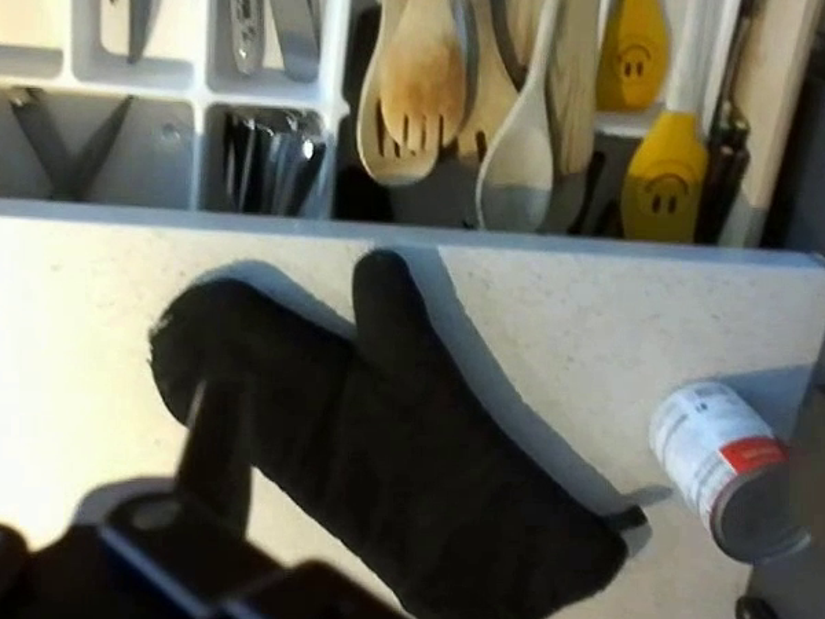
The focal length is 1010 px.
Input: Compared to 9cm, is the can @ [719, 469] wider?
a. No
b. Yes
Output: a
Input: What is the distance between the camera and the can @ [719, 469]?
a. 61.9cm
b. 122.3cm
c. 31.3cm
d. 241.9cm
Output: a
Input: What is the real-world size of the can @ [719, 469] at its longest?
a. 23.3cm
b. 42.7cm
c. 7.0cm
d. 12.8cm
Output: d
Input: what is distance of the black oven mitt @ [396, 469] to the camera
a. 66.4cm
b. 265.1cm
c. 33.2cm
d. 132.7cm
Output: a
